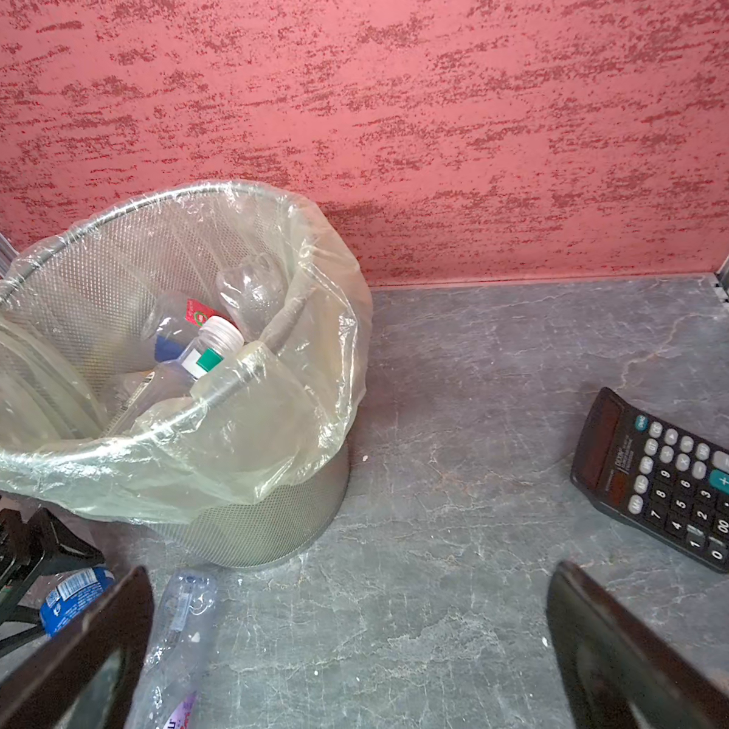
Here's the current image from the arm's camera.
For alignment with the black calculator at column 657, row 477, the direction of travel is right.
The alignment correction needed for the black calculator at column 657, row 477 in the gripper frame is 30.1 centimetres right and 18.6 centimetres down.
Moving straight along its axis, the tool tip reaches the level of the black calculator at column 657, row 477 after 24.6 centimetres.
